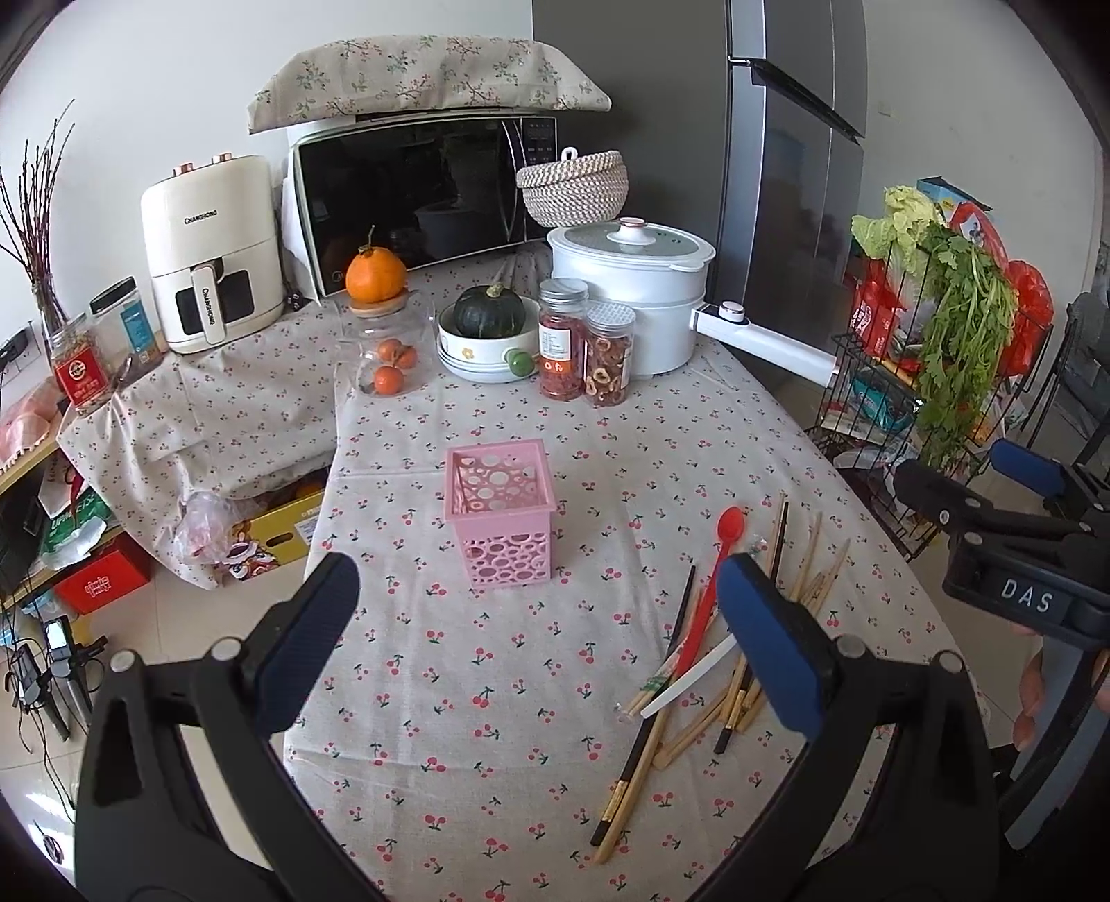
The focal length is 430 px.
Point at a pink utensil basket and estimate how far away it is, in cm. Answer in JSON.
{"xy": [499, 486], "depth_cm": 36.3}
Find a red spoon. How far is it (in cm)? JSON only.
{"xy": [730, 527], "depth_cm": 37.7}
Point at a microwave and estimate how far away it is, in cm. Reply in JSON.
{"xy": [429, 180], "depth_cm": 56.3}
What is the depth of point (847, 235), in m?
0.974
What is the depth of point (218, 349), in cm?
52.9
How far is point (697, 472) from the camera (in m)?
0.448
